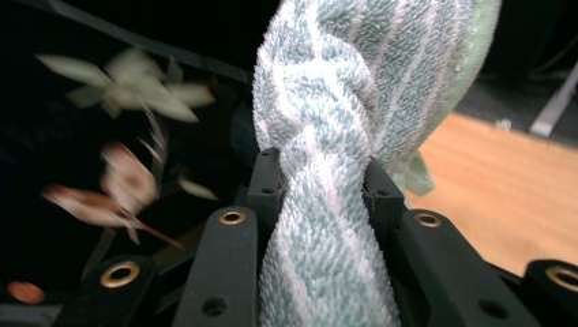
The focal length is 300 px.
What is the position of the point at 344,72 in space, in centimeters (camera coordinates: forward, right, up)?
(8.9, 1.7, 2.7)

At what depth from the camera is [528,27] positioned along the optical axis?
1.199 meters

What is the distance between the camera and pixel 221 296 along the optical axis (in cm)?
5.0

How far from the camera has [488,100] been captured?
144.9 cm

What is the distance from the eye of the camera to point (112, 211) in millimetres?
142

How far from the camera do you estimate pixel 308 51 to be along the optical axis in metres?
0.092

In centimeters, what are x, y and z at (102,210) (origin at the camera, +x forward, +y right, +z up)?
(14.0, -8.8, -2.2)

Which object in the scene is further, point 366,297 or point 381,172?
point 381,172

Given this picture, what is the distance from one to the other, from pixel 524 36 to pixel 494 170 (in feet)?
4.234

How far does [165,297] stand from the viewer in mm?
63

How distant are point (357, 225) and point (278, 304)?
0.026m

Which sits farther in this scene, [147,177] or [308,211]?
[147,177]

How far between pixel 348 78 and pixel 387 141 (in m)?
0.036

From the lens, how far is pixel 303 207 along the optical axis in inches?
2.92

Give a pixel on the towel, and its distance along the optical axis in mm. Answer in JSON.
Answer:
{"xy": [327, 156], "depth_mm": 81}

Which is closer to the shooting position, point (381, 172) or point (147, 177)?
point (381, 172)

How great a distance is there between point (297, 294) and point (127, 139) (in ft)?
0.342

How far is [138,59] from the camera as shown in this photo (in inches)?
4.48
